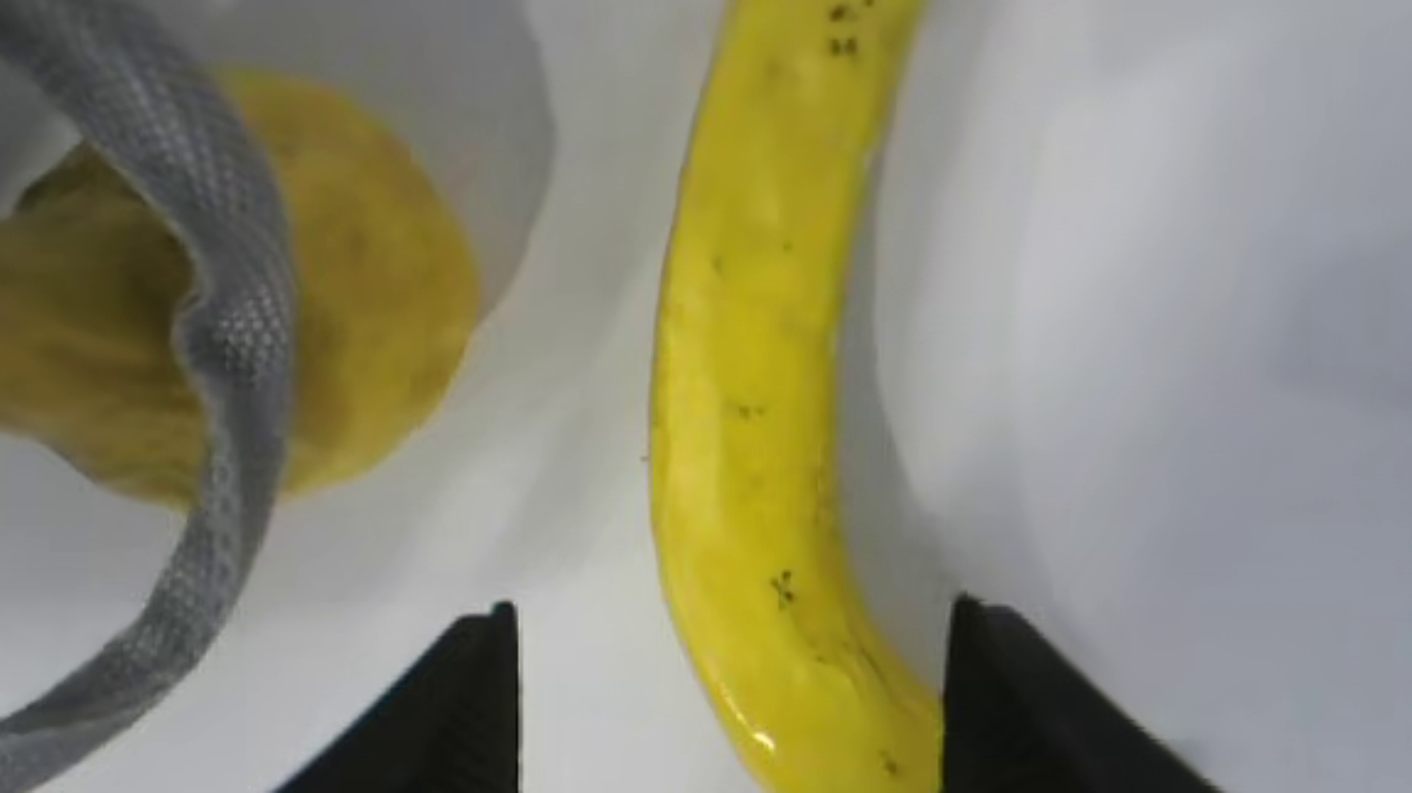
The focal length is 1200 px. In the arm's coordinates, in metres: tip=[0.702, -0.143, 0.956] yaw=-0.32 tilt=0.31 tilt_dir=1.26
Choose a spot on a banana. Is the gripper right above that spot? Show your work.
Banana: pixel (782, 413)
Where the gripper would land: (717, 511)
Error right in the picture ~ 0.012 m
Error up in the picture ~ 0.018 m
Picture right, in the arm's axes = (cos(yaw), sin(yaw)) = (cos(-0.32), sin(-0.32)) = (0.949, -0.315)
Picture up, in the arm's axes = (-sin(yaw), cos(yaw)) = (0.315, 0.949)
Move = error right * picture right + error up * picture up = 0.012 * (0.949, -0.315) + 0.018 * (0.315, 0.949) = (0.017, 0.013) m
Goal = tip + move = (0.702, -0.143) + (0.017, 0.013) = (0.719, -0.130) m
Distance to move = sqrt(0.017**2 + 0.013**2) = 0.021 m
Lined up (within 0.02 m)? 0.021 >= 0.02, so no
